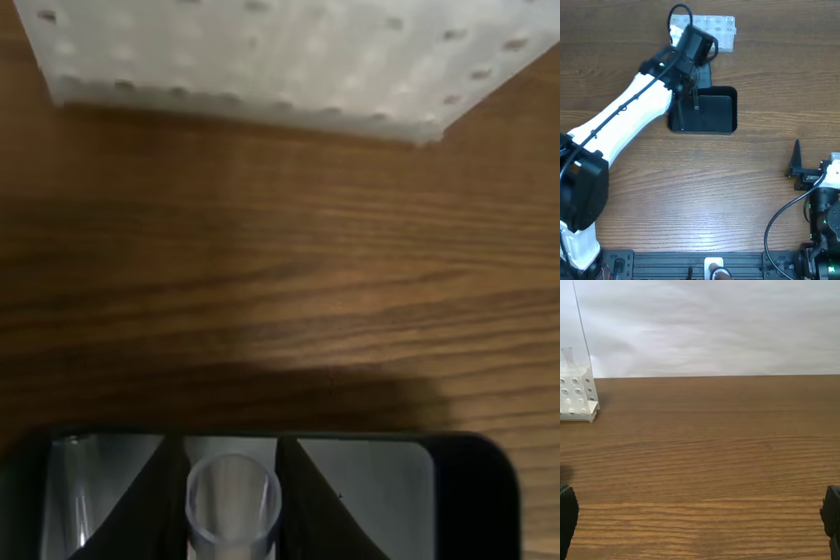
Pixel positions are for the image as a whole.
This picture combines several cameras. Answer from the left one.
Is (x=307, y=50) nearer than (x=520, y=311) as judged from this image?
Yes

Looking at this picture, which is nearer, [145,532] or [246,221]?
[145,532]

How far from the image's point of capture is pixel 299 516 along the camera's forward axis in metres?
0.07

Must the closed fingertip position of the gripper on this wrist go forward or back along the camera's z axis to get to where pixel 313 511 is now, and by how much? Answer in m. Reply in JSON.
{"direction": "back", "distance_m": 0.026}

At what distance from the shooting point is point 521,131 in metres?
0.28

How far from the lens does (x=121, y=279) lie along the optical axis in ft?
0.70

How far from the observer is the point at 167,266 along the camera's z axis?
0.719 feet

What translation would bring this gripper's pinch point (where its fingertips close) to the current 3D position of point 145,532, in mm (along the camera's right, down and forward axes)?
(-8, -3, -32)

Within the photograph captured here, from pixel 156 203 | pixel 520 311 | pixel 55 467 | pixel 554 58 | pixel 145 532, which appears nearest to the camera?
pixel 145 532

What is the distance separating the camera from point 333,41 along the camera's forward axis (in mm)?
194

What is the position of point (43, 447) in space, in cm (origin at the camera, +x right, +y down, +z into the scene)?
(-9.3, 6.6, 18.9)

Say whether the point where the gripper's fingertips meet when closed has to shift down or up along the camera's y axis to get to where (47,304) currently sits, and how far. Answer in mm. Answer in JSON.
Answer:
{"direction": "up", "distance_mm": 26}

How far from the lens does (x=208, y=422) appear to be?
213 mm

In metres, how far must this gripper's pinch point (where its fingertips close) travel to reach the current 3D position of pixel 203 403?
0.12

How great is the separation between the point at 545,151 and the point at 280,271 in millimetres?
158

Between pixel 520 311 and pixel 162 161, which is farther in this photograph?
pixel 520 311

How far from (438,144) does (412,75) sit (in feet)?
0.19

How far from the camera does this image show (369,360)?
235 millimetres

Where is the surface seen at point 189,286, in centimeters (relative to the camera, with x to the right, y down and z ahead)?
(-4.0, 0.3, 22.0)

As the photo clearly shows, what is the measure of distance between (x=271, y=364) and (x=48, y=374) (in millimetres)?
94

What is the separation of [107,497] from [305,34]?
19.6 centimetres

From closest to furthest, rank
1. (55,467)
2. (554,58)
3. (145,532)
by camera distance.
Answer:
1. (145,532)
2. (55,467)
3. (554,58)

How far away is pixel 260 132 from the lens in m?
0.24

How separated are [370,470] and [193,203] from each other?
5.58 inches

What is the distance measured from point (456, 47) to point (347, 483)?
18.0 centimetres

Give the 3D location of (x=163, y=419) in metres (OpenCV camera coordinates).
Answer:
(-0.049, 0.059, 0.208)

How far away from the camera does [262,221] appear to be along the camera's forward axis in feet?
0.77
